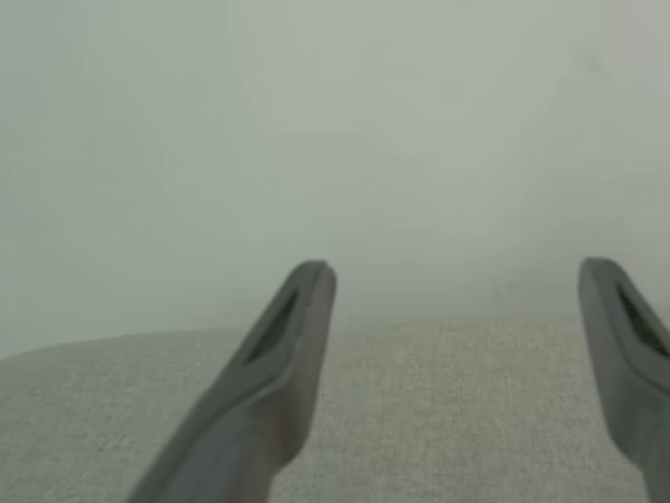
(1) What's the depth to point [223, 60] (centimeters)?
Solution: 50.0 cm
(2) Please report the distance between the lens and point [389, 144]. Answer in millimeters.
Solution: 518 mm
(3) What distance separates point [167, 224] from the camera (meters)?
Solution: 0.585 m
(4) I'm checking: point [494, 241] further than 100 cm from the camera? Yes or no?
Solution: No
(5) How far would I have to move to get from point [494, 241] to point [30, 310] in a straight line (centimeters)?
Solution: 44.9 cm
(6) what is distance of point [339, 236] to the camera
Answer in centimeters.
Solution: 57.0 cm
